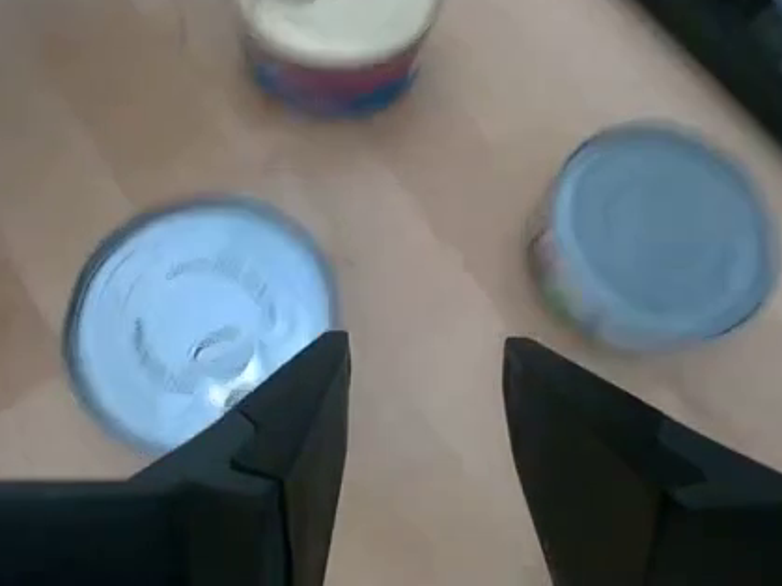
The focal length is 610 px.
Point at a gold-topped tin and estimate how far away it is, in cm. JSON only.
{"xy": [335, 8], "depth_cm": 22.6}
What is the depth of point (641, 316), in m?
0.201
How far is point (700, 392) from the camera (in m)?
0.227
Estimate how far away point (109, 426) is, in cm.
17.6
